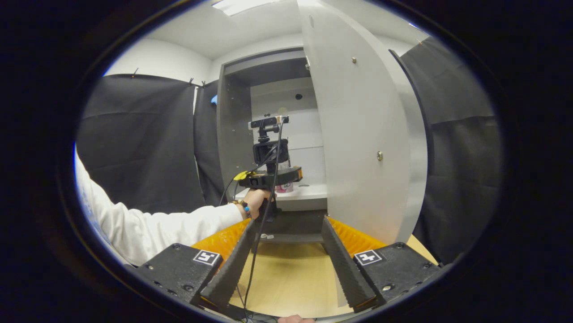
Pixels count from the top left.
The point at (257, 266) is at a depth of 43.6 cm.
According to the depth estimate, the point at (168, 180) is 70.4 cm from the camera.
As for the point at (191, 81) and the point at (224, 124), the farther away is the point at (191, 81).
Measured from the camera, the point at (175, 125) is 77.1 cm away.
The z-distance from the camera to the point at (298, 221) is 61.3 cm.
